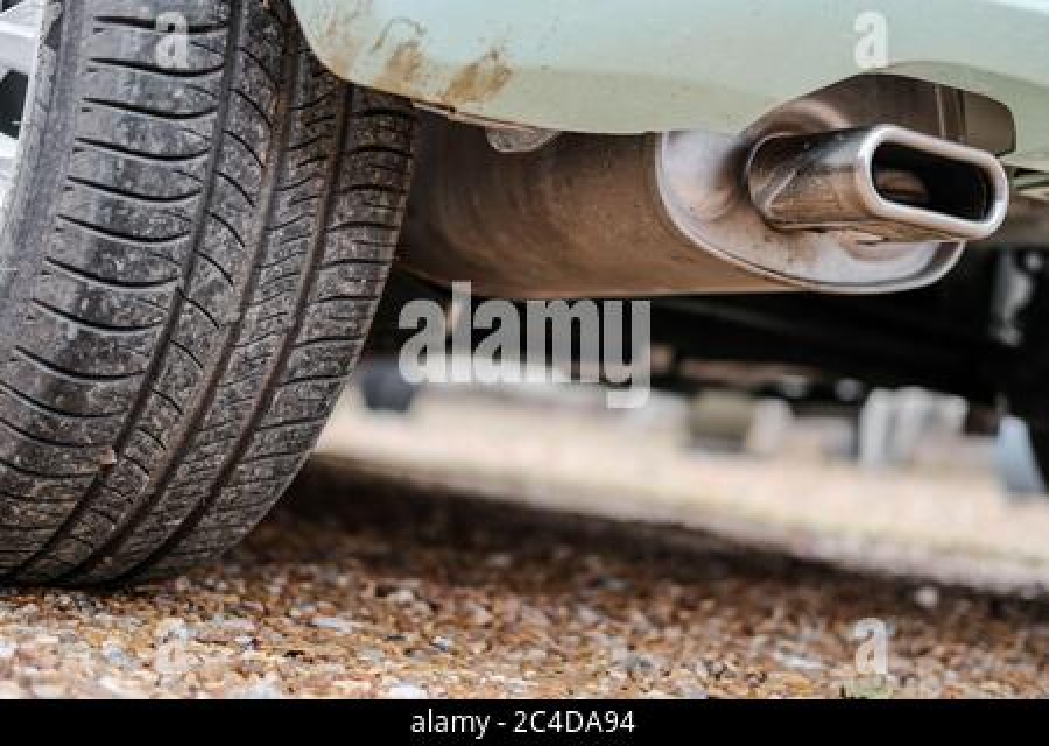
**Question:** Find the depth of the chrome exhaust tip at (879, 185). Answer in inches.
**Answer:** about 49.6 inches

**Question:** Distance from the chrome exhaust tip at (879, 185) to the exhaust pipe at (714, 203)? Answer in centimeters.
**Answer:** about 11.6 centimeters

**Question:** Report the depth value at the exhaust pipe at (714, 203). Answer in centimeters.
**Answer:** about 120.8 centimeters

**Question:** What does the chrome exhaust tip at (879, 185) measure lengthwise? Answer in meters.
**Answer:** about 0.145 meters

